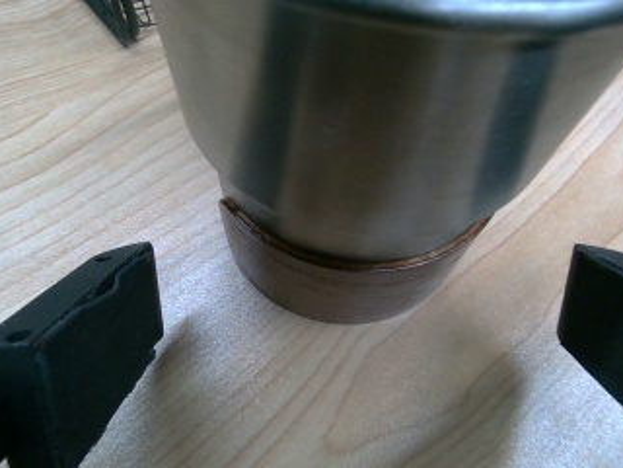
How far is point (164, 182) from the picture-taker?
4.87 inches

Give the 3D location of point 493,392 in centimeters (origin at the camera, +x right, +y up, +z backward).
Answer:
(4.3, -3.8, -9.9)

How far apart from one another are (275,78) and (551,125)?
33 mm

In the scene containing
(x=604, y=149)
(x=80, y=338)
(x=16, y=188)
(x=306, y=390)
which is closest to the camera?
(x=80, y=338)

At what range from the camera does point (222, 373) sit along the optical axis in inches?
3.87

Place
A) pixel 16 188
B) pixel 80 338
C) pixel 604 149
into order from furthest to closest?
pixel 604 149 > pixel 16 188 > pixel 80 338

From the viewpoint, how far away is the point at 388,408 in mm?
96

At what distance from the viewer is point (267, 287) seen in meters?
0.102

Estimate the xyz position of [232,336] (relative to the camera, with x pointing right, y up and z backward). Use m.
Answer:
(-0.019, -0.025, -0.103)

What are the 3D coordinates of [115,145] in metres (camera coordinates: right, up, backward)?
(-0.060, 0.027, -0.130)

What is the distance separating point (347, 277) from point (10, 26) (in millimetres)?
160

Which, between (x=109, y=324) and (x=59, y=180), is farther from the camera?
(x=59, y=180)

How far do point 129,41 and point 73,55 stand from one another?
0.065 feet

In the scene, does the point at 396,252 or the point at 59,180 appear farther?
the point at 59,180

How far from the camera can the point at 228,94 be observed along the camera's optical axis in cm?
5.1

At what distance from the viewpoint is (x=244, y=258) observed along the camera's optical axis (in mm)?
100

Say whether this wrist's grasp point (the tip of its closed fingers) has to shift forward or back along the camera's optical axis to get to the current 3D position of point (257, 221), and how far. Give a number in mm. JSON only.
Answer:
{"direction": "back", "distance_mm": 33}

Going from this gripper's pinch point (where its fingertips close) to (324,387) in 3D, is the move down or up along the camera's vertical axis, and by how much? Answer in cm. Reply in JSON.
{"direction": "down", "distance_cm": 2.8}

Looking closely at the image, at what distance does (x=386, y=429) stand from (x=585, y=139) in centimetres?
11.8

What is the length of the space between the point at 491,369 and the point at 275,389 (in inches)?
2.06

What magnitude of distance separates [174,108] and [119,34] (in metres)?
0.039

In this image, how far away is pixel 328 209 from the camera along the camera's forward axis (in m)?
0.063

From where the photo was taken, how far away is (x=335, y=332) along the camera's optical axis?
0.343ft

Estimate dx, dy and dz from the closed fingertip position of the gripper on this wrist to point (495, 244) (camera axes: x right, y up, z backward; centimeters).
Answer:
(4.2, 0.5, -0.6)

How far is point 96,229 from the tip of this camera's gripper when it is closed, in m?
0.070

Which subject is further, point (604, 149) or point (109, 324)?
point (604, 149)

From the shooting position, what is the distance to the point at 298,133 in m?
0.050
